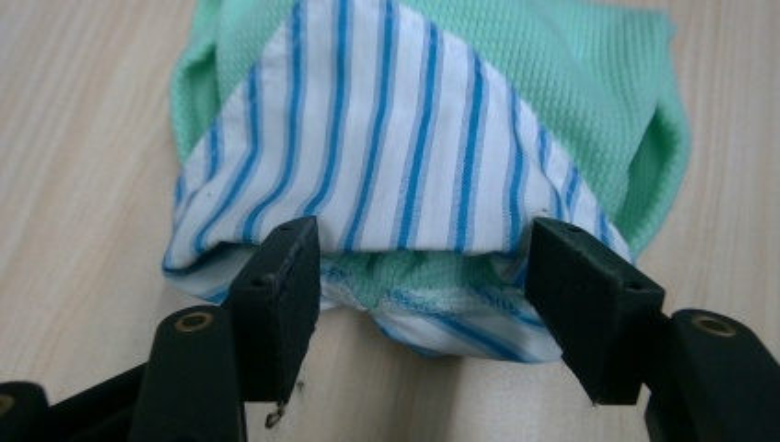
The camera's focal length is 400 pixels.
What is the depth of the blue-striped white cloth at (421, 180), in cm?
11.4
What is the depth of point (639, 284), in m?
0.068
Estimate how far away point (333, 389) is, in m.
0.129
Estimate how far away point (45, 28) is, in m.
0.154
